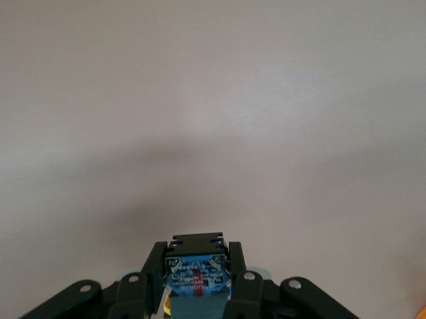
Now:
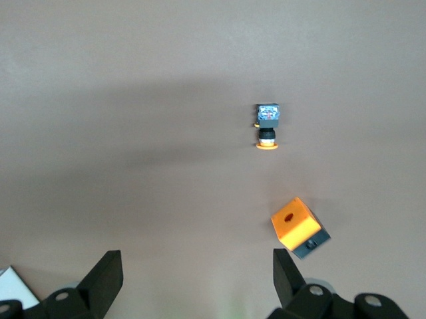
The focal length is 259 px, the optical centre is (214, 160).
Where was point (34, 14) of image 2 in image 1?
[104, 102]
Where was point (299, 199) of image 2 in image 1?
out of view
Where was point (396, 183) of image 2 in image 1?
out of view
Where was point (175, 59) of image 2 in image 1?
[275, 129]
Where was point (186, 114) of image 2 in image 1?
[293, 193]
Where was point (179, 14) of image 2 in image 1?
[276, 77]
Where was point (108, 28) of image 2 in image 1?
[191, 105]
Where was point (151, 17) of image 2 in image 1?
[243, 85]
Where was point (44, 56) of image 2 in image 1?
[113, 148]
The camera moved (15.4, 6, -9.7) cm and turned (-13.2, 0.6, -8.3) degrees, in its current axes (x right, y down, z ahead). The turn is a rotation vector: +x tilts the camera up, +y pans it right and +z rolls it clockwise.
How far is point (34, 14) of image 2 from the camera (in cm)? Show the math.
In image 1: (104, 102)
Lens distortion: small
Without the rotation = (104, 102) rotated by (13.2, -0.6, 8.3) degrees = (106, 17)
Parallax in x = 106 - 34 = 72 px
Pixels from centre = 106 - 214 = -108 px
Depth = (focal length * move right - pixels from centre * move ahead) / parallax = (259 * 15.4 - (-108) * (-9.7)) / 72 = (3988.6 - 1047.6) / 72 = 2941 / 72 = 40.8 cm
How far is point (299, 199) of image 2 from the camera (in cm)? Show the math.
In image 1: out of view, so can't triangulate
Depth by eye ≈ 51.8 cm
